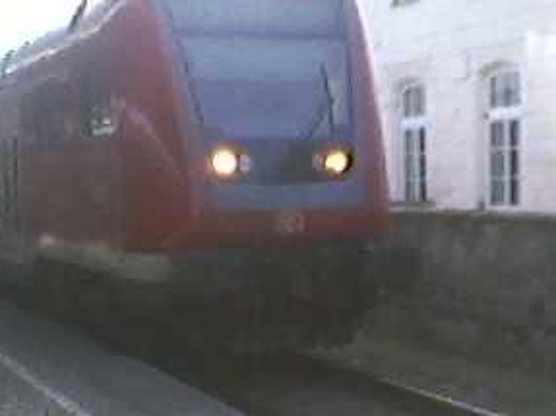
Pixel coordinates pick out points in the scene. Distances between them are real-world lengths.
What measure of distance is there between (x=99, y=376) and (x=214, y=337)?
3.22ft

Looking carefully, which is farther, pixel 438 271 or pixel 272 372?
pixel 438 271

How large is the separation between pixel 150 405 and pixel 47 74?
4.03 metres

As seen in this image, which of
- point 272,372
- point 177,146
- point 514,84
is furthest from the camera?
point 514,84

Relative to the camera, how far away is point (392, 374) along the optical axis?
1068 centimetres

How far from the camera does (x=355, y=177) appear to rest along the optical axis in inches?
367

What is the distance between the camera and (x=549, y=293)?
10468 mm

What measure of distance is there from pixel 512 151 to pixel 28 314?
20.6 feet

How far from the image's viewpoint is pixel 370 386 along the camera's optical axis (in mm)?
9437

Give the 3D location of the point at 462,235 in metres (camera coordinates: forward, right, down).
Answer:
(11.96, 1.70, 0.25)

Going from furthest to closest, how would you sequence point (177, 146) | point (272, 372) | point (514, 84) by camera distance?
point (514, 84) → point (272, 372) → point (177, 146)

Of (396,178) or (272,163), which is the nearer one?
(272,163)

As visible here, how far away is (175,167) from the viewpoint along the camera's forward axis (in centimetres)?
874

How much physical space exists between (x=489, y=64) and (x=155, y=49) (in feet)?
26.3

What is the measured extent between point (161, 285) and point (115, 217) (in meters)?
0.77

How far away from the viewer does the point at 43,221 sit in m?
11.4

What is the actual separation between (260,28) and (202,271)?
73.7 inches

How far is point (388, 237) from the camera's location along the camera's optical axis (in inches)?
380

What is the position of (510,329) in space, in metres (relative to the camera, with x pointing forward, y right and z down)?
(10.92, 1.96, 1.03)

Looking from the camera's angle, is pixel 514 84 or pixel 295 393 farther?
pixel 514 84

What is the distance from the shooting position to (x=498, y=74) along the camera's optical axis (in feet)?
52.9

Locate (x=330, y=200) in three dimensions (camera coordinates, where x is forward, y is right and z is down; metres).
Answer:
(9.17, 0.37, -0.05)

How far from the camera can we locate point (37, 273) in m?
11.9
